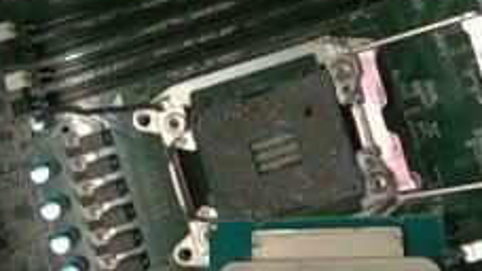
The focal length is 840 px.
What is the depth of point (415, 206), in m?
0.330
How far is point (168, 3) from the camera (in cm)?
34.0
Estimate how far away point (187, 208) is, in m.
0.332
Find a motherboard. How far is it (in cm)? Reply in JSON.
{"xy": [385, 49], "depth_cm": 33.9}
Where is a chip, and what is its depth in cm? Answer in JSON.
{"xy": [277, 151], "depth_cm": 33.4}
